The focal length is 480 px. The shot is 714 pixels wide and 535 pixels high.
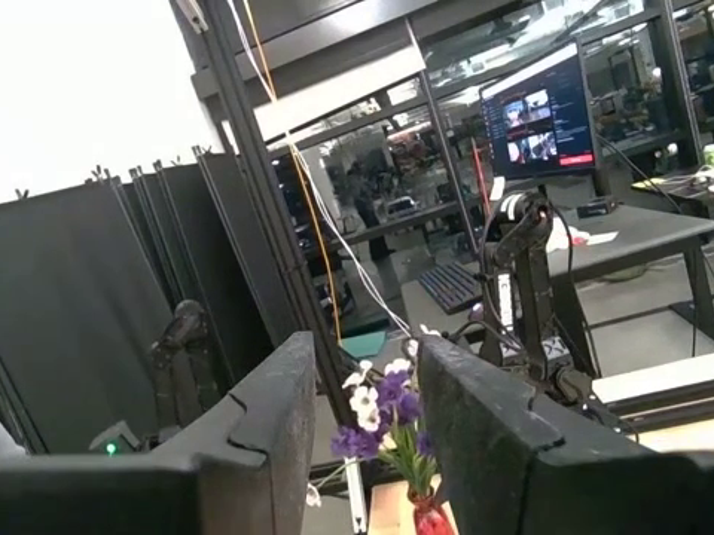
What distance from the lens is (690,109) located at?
10.868ft

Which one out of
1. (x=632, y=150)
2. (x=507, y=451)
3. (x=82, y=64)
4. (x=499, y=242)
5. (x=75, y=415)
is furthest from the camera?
(x=632, y=150)

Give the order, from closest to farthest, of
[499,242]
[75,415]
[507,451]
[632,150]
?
[507,451]
[499,242]
[75,415]
[632,150]

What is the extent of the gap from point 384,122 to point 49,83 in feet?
7.08

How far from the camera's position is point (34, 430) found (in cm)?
192.1

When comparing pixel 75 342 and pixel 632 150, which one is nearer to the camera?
pixel 75 342

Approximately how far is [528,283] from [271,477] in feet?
2.45

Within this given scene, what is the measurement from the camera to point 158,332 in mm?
2520

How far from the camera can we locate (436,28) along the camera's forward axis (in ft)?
11.23

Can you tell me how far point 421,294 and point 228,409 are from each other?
161.7 cm

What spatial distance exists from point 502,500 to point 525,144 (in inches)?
60.67

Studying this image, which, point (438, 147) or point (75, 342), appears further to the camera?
point (438, 147)

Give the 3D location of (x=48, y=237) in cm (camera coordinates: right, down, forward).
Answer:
(-143.8, -14.2, 214.6)

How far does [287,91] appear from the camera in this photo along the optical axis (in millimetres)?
3563

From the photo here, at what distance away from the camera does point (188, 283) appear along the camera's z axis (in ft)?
9.11

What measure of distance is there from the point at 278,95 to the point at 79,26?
1.36 meters

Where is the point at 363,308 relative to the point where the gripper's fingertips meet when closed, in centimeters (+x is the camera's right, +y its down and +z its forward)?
(4.3, 29.7, 363.4)

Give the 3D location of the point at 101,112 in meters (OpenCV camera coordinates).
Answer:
(-1.528, -0.932, 2.779)

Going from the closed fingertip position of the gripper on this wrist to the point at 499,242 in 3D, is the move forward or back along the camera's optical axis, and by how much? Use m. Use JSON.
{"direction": "forward", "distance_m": 0.631}

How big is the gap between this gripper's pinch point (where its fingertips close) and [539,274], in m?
0.71

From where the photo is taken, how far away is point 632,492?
44 mm

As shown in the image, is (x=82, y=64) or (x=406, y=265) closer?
(x=82, y=64)

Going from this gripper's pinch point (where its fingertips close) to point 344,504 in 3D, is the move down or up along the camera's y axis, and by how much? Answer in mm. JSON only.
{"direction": "down", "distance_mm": 400}

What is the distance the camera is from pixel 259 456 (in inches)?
2.23

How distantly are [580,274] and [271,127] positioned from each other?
9.311 ft

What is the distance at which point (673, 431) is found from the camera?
769 millimetres

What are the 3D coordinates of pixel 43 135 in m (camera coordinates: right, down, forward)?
(-1.664, -0.700, 2.442)
